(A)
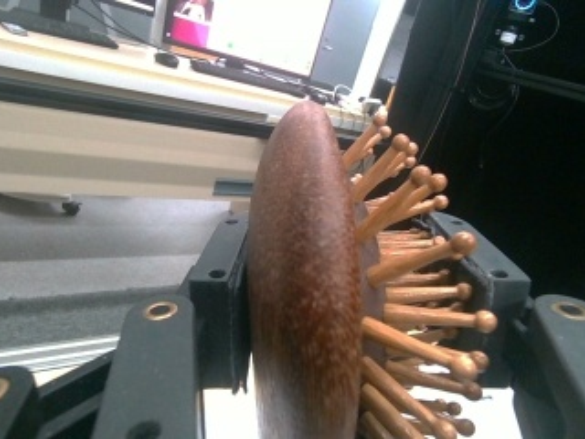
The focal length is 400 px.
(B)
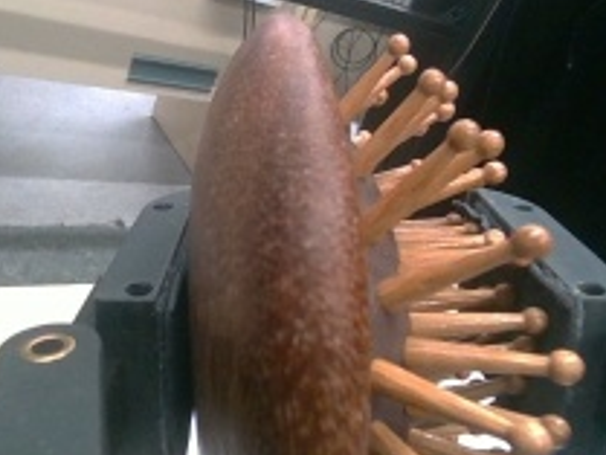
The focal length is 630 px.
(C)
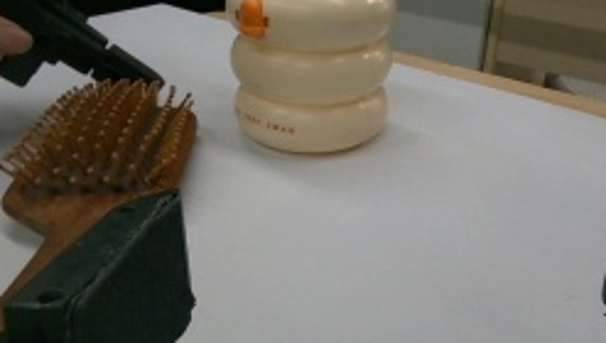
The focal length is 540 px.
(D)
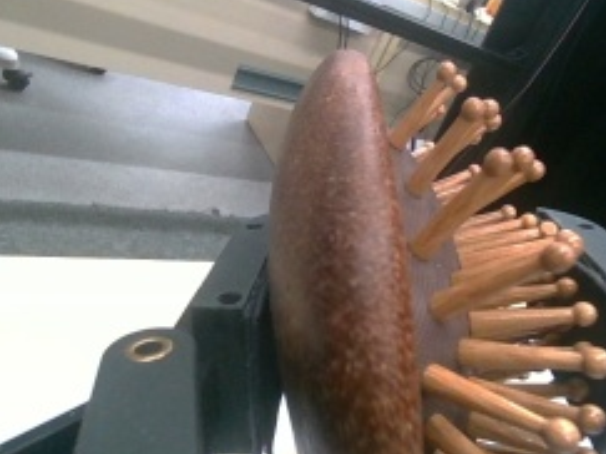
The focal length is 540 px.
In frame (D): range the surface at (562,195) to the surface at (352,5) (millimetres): 778
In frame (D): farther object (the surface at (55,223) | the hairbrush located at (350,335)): surface at (55,223)
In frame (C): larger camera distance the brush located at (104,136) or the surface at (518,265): brush located at (104,136)
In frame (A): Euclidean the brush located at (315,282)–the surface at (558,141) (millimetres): 1345
